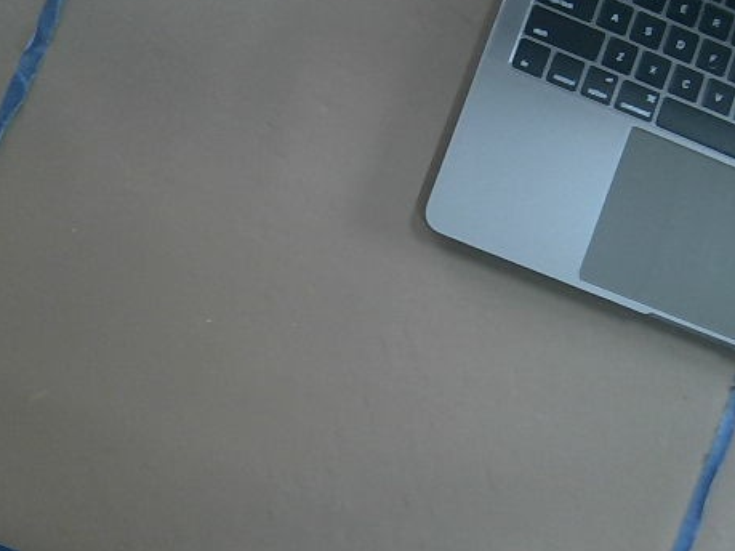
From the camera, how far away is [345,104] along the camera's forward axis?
37.7 centimetres

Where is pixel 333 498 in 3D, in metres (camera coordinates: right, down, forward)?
(-0.017, 0.111, 0.376)

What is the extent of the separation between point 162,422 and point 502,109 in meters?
0.231

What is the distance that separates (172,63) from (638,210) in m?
0.249

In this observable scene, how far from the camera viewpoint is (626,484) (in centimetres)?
38.8

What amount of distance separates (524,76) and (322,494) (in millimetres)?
235

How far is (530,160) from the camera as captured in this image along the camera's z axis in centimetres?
37.9

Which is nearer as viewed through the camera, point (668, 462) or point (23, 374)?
point (23, 374)

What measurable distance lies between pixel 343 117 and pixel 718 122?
0.646 ft

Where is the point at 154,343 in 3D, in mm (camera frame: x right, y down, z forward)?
(-104, 33, 369)

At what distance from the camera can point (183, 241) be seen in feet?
1.214

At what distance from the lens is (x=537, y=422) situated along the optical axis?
38.4 cm

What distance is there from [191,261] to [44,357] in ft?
0.274

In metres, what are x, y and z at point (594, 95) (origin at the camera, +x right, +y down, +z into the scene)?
(0.118, -0.094, 0.382)

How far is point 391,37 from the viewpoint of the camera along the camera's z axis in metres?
0.379

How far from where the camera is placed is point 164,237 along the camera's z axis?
1.211 feet

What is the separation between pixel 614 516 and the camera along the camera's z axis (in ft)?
1.271

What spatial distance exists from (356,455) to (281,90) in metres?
0.188

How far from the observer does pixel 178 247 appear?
370 mm
